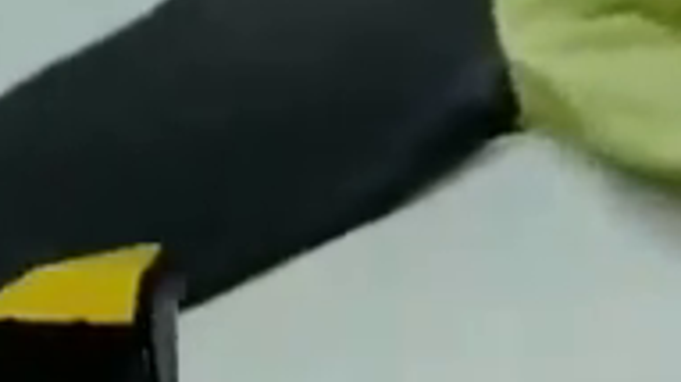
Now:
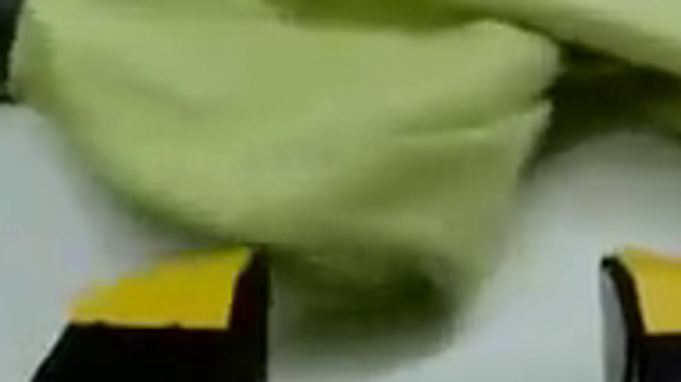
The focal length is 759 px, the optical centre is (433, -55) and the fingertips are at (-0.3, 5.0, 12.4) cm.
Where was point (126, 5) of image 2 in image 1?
[586, 47]
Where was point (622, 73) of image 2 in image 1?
out of view
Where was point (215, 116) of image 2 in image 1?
out of view
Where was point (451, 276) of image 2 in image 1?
out of view
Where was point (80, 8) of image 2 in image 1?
[558, 55]
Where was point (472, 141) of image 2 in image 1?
out of view
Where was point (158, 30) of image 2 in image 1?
[619, 62]
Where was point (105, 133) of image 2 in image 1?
[622, 140]
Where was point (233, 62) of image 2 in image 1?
out of view
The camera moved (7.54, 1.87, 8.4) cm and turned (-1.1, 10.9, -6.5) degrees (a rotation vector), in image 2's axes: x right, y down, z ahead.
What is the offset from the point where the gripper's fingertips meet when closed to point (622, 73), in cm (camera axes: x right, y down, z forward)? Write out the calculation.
Match in image 1: out of view, so can't triangulate
Estimated depth ≈ 19.2 cm
Right of the camera = (x - centre x) × depth / focal length = (622 - 433) × 19.2 / 759 = 4.8 cm
Down from the camera = (y - centre y) × depth / focal length = (73 - (-55)) × 19.2 / 759 = 3.2 cm
From the fingertips = (right, down, depth) - fingertips = (4.8, 3.2, 19.2) - (-0.3, 5.0, 12.4) = (5.1, -1.8, 6.8) cm
Would the fingertips close on that exact spot? no
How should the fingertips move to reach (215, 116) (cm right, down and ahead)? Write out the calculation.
Match in image 1: out of view, so can't triangulate
Estimated depth ≈ 14.7 cm
Right of the camera ≈ -4.4 cm
Down from the camera ≈ 3.5 cm
From the fingertips = (right, down, depth) - fingertips = (-4.4, 3.5, 14.7) - (-0.3, 5.0, 12.4) = (-4.1, -1.5, 2.3) cm
Would the fingertips close on that exact spot? no
